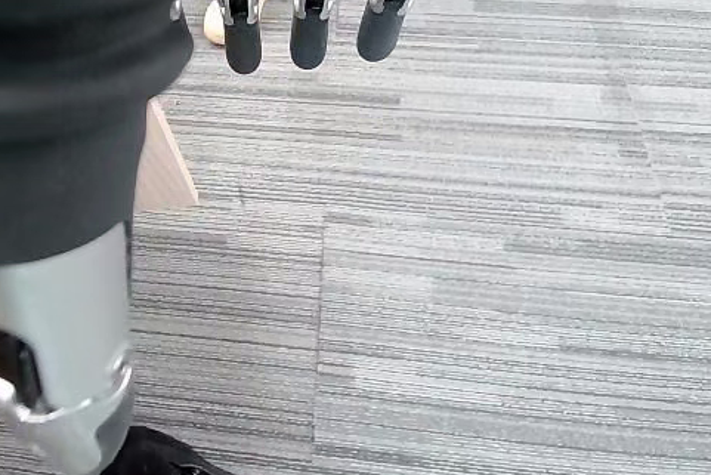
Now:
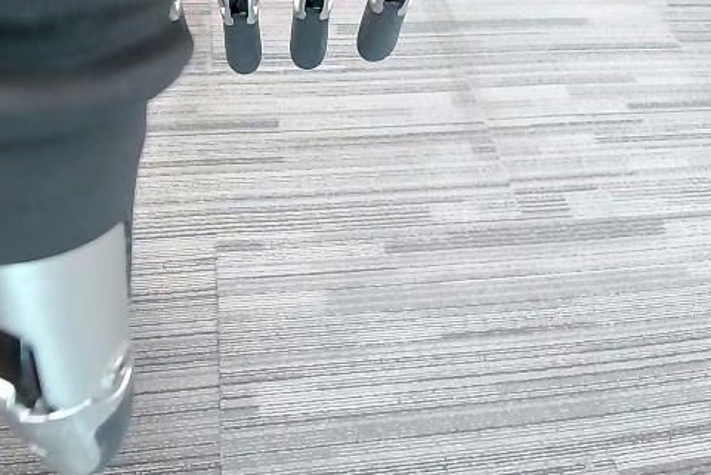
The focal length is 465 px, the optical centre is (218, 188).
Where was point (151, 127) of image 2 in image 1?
[270, 93]
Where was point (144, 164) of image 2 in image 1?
[259, 129]
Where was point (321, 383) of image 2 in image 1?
[420, 369]
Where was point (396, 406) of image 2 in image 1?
[499, 408]
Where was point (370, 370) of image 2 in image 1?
[474, 366]
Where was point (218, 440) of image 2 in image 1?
[312, 400]
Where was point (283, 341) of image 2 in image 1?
[384, 319]
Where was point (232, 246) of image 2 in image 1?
[340, 218]
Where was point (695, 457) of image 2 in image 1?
out of view
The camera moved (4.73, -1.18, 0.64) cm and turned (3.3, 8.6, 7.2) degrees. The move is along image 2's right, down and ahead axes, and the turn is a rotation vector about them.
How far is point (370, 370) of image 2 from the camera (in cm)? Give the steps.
Match in image 1: (474, 366)
Lens distortion: small
Without the rotation = (474, 366) rotated by (-3.3, -8.6, -7.2) degrees = (414, 356)
Shift in x = 414 - 370 = 44 px
Pixels from centre = 414 - 218 = 196 px
Depth = (focal length × move right - pixels from centre × move ahead) / shift = (465 × 4.73 - 196 × 0.64) / 44 = (2199.45 - 125.44) / 44 = 2074.01 / 44 = 47.1 cm
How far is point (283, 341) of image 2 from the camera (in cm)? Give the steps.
Match in image 1: (384, 319)
Lens distortion: small
Without the rotation = (384, 319) rotated by (-3.3, -8.6, -7.2) degrees = (327, 325)
Shift in x = 327 - 283 = 44 px
Pixels from centre = 327 - 218 = 109 px
Depth = (focal length × move right - pixels from centre × move ahead) / shift = (465 × 4.73 - 109 × 0.64) / 44 = (2199.45 - 69.76) / 44 = 2129.69 / 44 = 48.4 cm
